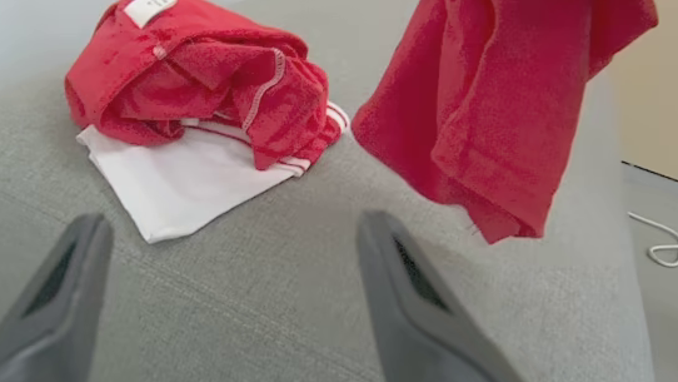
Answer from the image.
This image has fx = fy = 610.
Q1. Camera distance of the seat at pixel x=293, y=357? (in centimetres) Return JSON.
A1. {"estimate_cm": 34.7}

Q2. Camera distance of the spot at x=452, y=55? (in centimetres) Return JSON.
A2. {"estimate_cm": 30.3}

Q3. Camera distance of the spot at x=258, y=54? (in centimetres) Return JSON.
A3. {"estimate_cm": 40.0}

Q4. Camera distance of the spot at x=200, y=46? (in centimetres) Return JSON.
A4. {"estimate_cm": 39.0}

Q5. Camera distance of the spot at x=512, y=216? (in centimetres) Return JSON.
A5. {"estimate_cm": 30.9}

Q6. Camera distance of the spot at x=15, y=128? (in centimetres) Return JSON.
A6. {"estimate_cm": 41.1}

